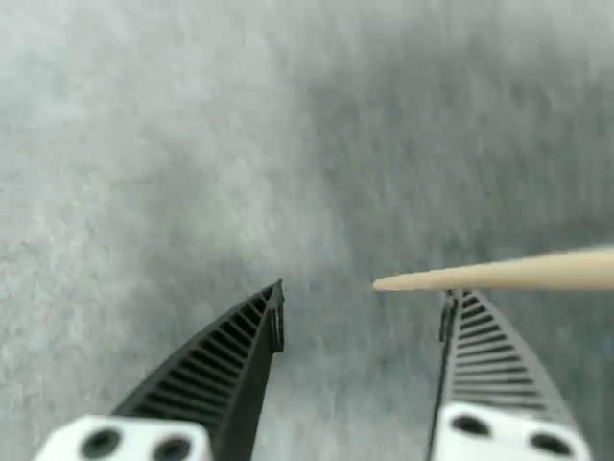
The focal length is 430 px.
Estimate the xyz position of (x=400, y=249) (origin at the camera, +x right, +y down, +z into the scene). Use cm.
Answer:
(3.6, 0.7, 16.5)

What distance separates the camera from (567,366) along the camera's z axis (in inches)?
5.46

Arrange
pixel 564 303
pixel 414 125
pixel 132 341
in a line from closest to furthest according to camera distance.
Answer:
pixel 564 303
pixel 414 125
pixel 132 341

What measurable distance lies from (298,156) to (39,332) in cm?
16.5

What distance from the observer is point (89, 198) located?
232 millimetres

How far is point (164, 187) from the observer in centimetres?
21.4

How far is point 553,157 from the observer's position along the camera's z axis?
15.1 cm

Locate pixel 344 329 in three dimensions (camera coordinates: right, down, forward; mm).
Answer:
(15, 39, 167)

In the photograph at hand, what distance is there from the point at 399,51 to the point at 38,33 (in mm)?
240

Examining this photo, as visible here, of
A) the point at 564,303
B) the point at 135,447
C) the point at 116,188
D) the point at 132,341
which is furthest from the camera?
the point at 116,188

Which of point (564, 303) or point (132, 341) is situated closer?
point (564, 303)

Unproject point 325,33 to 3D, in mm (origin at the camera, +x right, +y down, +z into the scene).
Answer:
(8, -88, 195)

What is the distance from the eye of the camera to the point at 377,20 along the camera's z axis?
0.19 metres

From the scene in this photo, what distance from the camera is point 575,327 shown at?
140 mm

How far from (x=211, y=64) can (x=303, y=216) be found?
0.317ft

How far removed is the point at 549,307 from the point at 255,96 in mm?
149

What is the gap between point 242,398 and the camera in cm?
9.1

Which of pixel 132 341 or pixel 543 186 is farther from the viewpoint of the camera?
pixel 132 341

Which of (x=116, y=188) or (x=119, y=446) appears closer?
(x=119, y=446)

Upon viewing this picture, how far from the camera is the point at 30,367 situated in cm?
22.5

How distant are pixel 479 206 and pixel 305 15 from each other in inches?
4.65

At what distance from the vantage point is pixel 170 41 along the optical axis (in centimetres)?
23.2

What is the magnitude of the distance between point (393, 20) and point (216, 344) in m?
0.15
